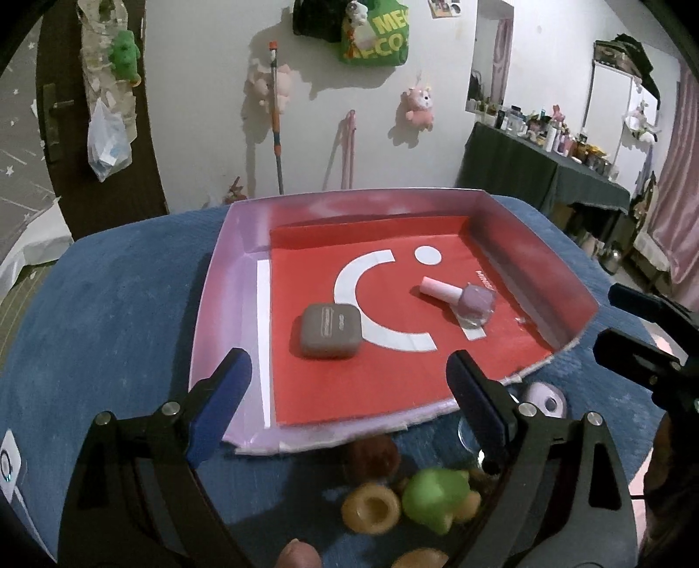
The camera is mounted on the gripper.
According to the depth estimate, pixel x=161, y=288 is 25.3 cm from the camera.
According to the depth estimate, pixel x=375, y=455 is 11.1 cm from the camera.
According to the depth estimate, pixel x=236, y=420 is 15.6 cm from the camera.
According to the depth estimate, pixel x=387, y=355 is 21.1 cm from the camera.
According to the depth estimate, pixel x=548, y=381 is 18.7 cm from the camera.
